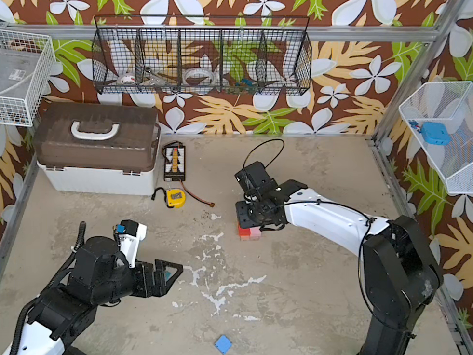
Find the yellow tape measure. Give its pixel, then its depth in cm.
(175, 198), 103.9 cm
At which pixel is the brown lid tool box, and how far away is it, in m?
(100, 160), 0.972 m
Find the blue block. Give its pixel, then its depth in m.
(223, 344), 0.808 m
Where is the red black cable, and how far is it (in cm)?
(212, 204), 105.3 cm
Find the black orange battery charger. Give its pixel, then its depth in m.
(174, 161), 1.140 m
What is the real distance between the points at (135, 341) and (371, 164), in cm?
90.6
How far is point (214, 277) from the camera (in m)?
0.92
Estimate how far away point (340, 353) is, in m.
0.80
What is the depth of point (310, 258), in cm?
95.2
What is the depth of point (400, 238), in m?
0.54
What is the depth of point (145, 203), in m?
1.06
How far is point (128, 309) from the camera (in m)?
0.87
